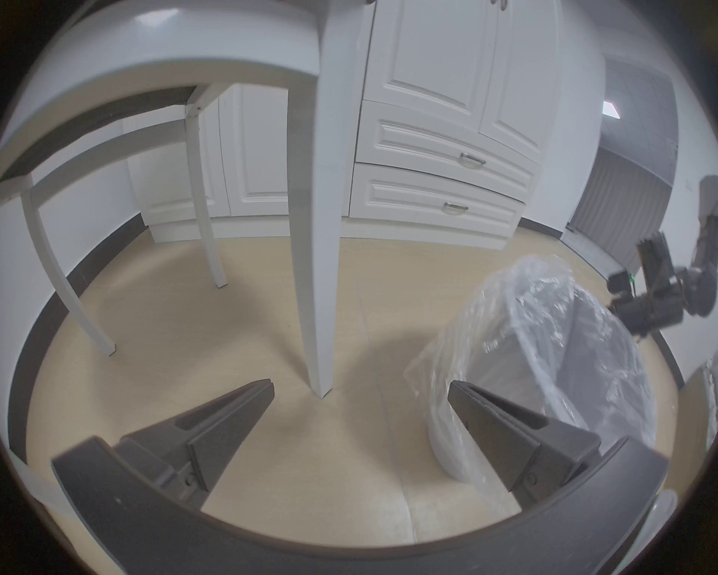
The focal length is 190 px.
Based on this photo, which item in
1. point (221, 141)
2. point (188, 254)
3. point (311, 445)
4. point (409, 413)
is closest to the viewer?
point (311, 445)

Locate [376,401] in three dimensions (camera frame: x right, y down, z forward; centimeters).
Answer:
(2.9, 18.0, 28.3)

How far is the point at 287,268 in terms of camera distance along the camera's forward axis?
51.9cm

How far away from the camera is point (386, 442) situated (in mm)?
234

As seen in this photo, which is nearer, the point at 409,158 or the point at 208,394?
the point at 208,394

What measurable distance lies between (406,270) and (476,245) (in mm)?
478

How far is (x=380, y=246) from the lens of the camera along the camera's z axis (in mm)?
676

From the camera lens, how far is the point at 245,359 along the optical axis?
305 mm

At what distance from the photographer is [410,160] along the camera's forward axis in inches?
20.65

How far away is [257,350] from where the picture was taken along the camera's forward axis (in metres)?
0.32

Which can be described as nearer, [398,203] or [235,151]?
[235,151]

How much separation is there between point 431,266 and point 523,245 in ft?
3.08

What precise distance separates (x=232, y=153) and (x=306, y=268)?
58.8 centimetres

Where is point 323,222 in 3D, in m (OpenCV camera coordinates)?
(-0.020, -0.039, 0.110)

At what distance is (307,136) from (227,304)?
0.43 metres

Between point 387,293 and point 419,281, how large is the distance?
0.12 metres

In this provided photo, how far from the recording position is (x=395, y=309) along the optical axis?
0.45 meters

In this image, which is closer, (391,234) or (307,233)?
(307,233)

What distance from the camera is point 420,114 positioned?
42.9cm

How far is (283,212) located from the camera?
1.933 ft

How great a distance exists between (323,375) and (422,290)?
374 mm

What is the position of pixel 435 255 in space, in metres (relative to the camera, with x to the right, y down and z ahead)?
(0.286, -0.122, 0.683)

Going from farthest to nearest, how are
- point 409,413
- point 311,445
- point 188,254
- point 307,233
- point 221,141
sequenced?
point 188,254 > point 221,141 > point 409,413 > point 311,445 > point 307,233
